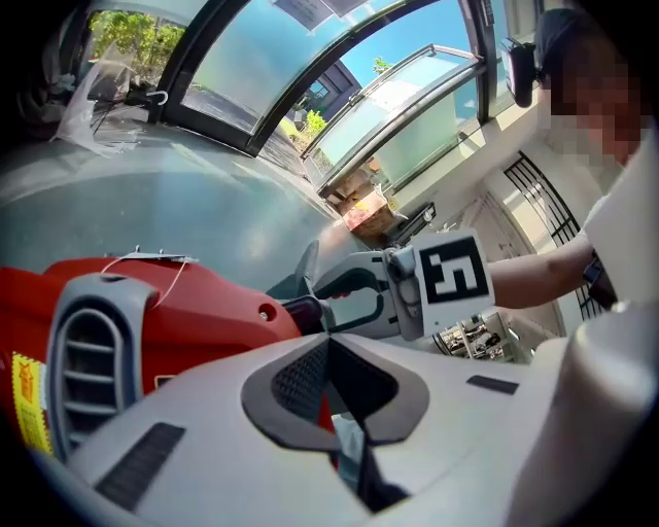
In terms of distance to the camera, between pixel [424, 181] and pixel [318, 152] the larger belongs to pixel [424, 181].
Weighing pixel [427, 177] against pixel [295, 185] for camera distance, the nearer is pixel [295, 185].
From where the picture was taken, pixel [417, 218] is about 2.3 metres away.
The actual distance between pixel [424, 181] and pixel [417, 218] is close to 0.6 metres.
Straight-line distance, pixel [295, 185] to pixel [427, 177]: 1.8 metres.
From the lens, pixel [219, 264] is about 0.5 metres away.
